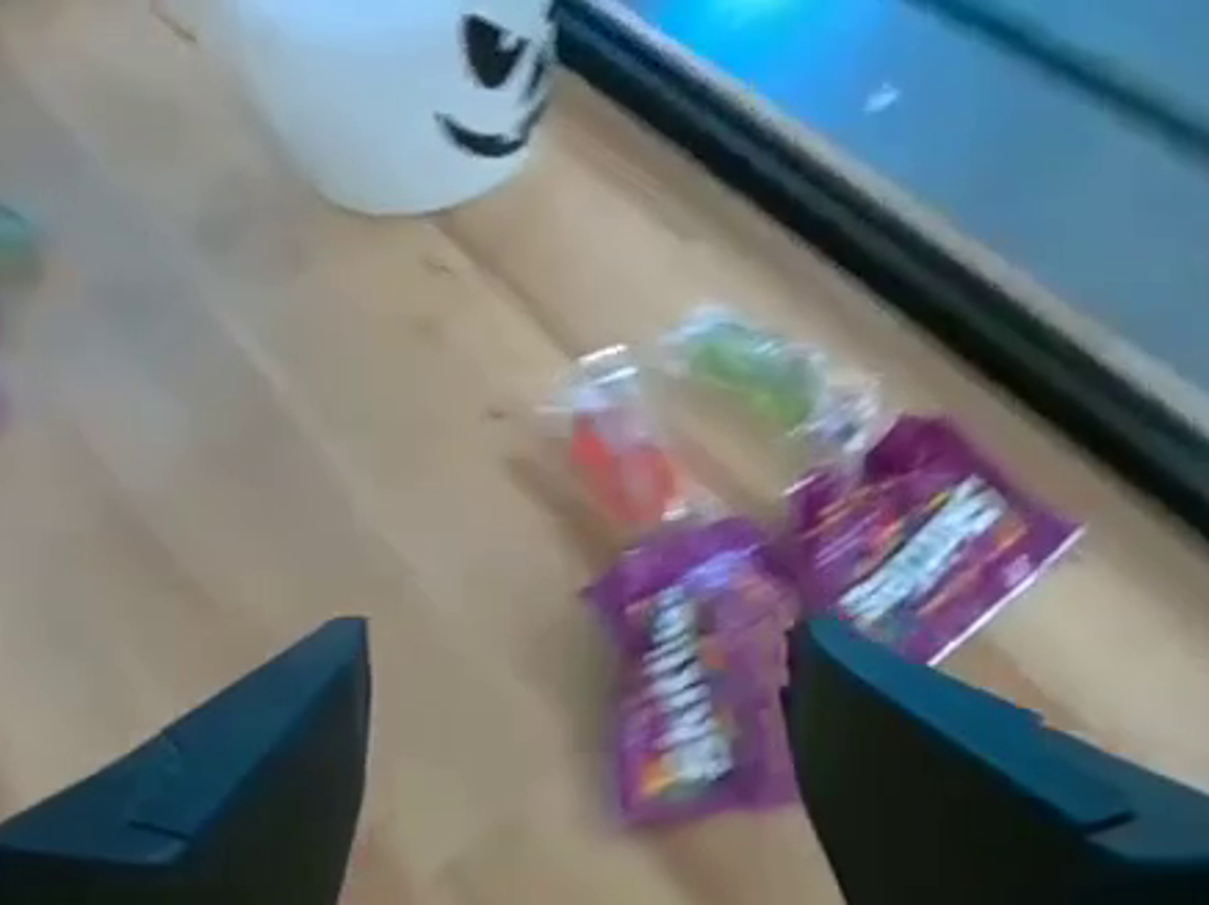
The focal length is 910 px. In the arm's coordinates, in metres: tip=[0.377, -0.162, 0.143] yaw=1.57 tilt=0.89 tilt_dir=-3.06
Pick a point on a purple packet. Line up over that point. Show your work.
Purple packet: at (922, 541)
Where the gripper would land: (594, 854)
Error right in the image: about 0.100 m
Error up in the image: about 0.084 m
Image right, in the arm's axes = (cos(yaw), sin(yaw)) = (cos(1.57), sin(1.57)) = (0.001, 1.000)
Image up, in the arm's axes = (-sin(yaw), cos(yaw)) = (-1.000, 0.001)
Move = error right * image right + error up * image up = 0.100 * (0.001, 1.000) + 0.084 * (-1.000, 0.001) = (-0.084, 0.100) m
Goal = tip + move = (0.377, -0.162) + (-0.084, 0.100) = (0.293, -0.062) m
Length of the move = sqrt((-0.084)^2 + 0.100^2) = 0.131 m
Lined up before the move (within 0.02 m)? 0.131 >= 0.02, so no
